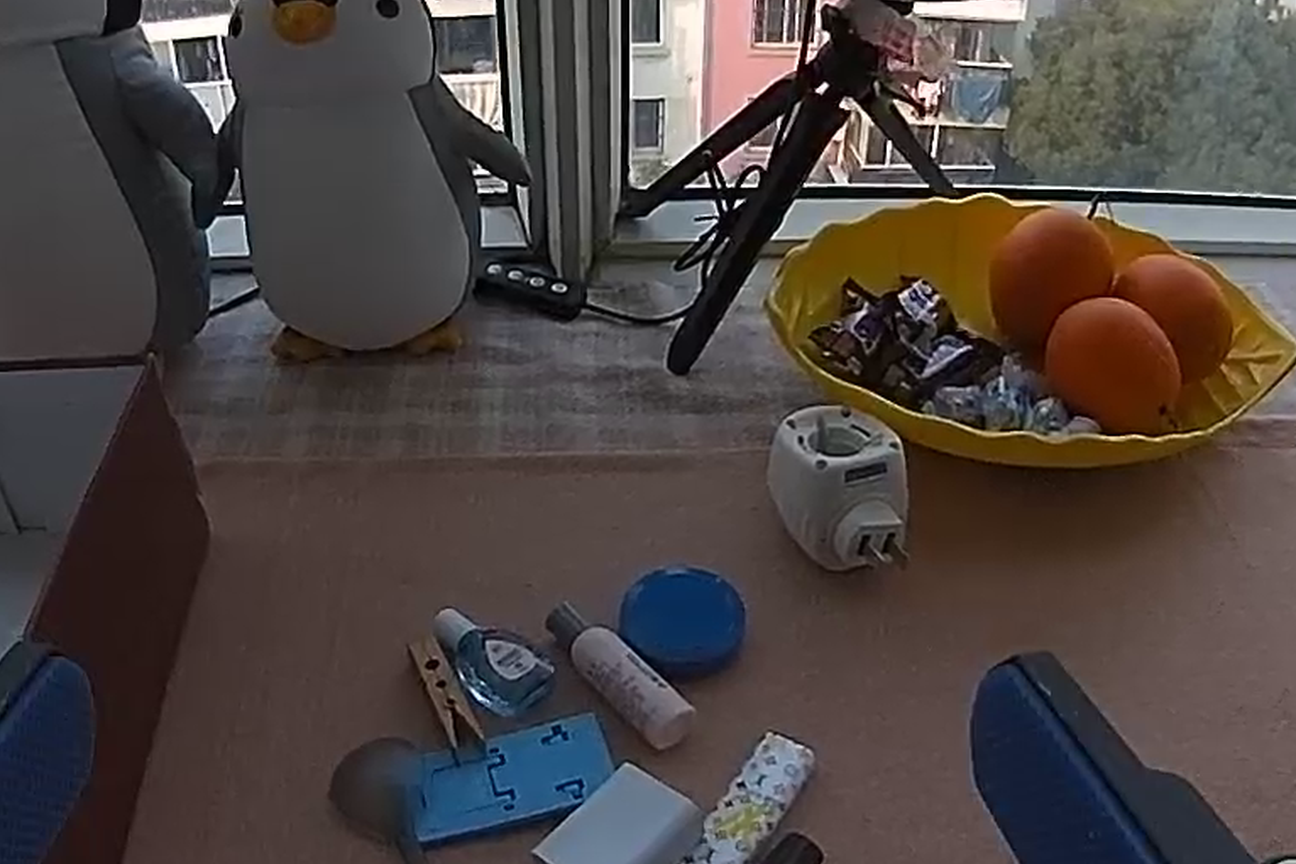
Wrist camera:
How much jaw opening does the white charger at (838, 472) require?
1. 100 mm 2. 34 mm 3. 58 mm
3
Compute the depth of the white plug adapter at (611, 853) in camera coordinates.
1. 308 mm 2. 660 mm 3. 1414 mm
1
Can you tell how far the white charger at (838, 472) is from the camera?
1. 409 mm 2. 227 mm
1
